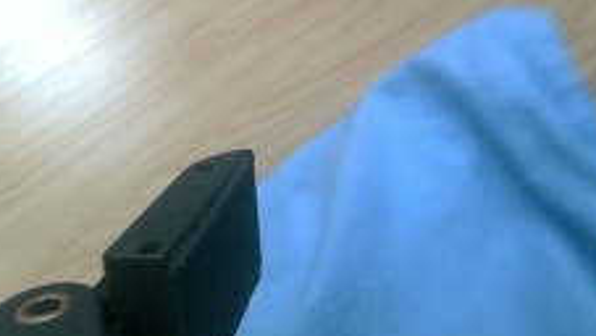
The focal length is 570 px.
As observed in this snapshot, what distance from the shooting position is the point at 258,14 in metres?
0.332

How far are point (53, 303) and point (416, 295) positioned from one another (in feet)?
0.538

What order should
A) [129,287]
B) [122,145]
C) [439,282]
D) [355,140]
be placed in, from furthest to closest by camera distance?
[122,145] → [355,140] → [439,282] → [129,287]

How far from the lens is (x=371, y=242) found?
0.749ft

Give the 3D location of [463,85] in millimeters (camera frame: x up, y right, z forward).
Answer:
(39, 78, 261)

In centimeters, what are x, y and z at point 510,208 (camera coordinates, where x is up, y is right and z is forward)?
(-1.7, 9.0, 23.1)

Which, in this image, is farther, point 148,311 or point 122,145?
point 122,145

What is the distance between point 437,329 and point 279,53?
171 millimetres

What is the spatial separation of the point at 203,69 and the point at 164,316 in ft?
0.819

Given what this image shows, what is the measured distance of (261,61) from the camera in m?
0.309

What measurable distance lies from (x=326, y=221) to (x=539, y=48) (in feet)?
0.463

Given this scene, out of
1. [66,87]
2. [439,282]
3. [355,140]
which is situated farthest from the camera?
[66,87]

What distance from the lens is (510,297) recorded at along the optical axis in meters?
0.211

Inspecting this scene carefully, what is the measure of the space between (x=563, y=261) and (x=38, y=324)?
0.197 meters

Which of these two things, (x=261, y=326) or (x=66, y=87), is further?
(x=66, y=87)

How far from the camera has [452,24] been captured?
1.013ft

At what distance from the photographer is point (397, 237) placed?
23.0 cm

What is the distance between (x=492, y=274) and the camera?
0.713 ft

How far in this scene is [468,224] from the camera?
0.756 ft

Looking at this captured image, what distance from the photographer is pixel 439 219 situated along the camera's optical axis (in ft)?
0.764

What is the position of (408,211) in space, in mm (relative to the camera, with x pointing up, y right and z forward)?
(-18, 47, 236)

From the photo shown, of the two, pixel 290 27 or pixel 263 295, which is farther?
pixel 290 27

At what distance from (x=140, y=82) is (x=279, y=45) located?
7.4 centimetres
